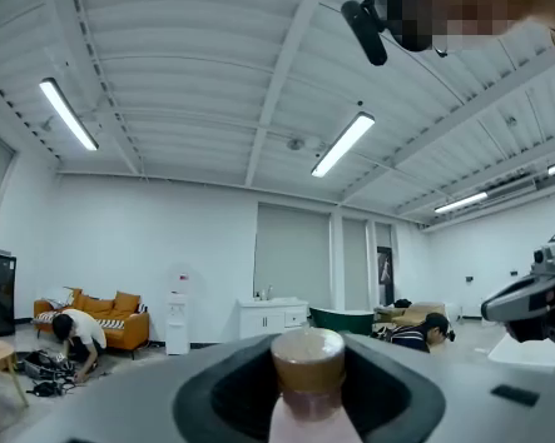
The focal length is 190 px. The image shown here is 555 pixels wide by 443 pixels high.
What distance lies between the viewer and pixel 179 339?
2.128 meters

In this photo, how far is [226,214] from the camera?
10.260 ft

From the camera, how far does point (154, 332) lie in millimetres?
2309

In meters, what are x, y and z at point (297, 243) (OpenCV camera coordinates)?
(0.364, 0.400, 3.426)

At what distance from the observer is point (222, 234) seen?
3018 mm

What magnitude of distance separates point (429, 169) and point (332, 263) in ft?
7.925

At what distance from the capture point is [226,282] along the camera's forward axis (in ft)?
9.203

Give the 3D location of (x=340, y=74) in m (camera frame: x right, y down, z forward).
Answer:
(0.511, -1.345, 1.443)

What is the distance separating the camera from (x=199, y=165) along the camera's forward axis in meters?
2.976

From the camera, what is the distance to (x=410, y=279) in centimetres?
371.9

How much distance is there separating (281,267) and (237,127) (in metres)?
2.245

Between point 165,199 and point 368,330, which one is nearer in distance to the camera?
point 368,330

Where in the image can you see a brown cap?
(308, 362)

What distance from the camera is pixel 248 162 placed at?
287.5 cm

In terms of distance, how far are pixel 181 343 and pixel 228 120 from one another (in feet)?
9.324

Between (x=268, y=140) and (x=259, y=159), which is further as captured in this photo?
(x=259, y=159)

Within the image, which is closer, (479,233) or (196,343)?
(196,343)

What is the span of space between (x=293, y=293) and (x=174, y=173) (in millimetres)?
2820
